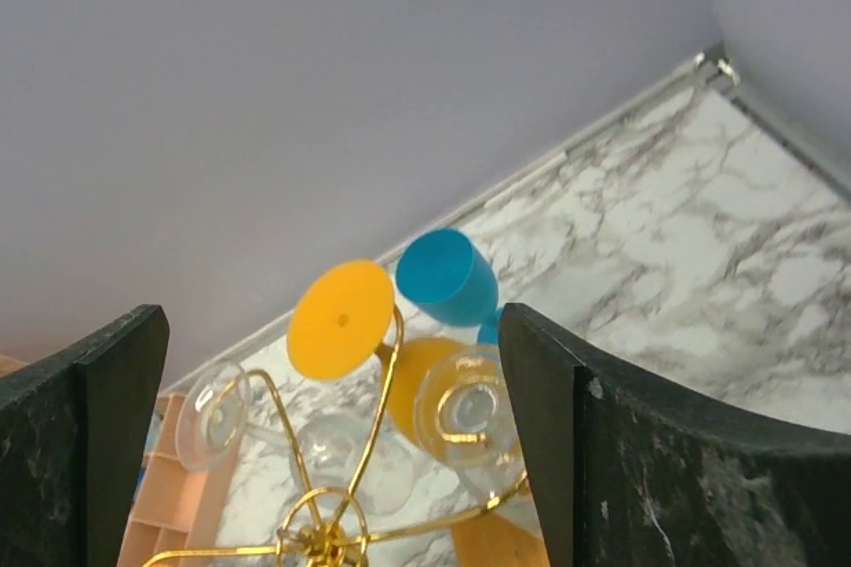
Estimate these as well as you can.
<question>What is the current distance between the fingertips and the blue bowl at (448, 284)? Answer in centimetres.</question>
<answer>It measures 44.0 cm.</answer>
